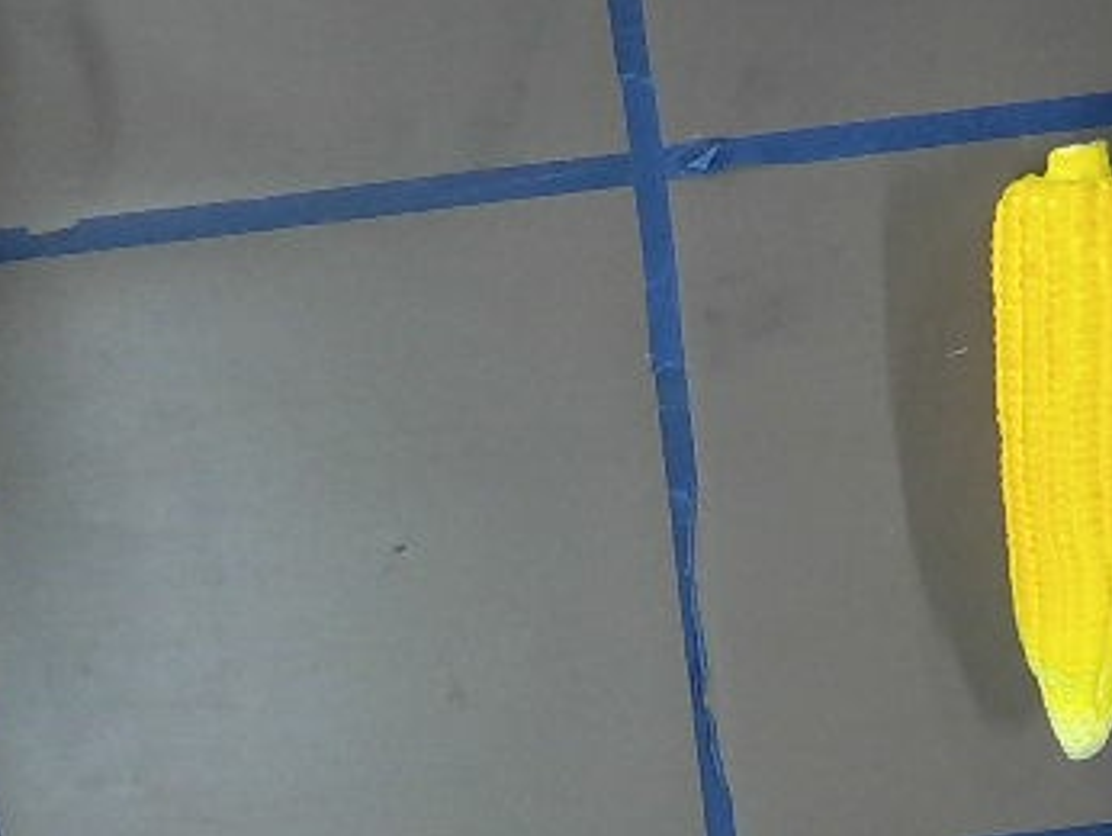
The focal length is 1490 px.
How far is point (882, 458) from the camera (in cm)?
47.6
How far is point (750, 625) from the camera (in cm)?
48.8
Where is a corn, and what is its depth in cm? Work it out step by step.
Location: (1081, 229)
Endpoints: (1081, 146), (1081, 757)
Size in pixels = 757 - 146 = 611 px
Physical size ≈ 18.7 cm
Depth = focal length * physical size / size in pixels = 1490 * 18.7 / 611 = 45.6 cm
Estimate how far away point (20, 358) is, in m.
0.462
